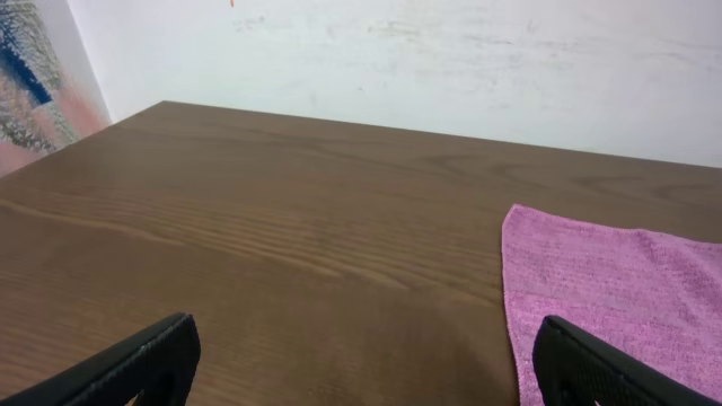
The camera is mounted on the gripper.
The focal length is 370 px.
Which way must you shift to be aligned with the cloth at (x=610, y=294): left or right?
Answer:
Right.
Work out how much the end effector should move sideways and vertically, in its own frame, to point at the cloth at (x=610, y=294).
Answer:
0.219 metres to the right, then 0.142 metres down.
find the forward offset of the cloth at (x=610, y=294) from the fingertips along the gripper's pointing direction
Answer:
Approximately 0.183 metres.
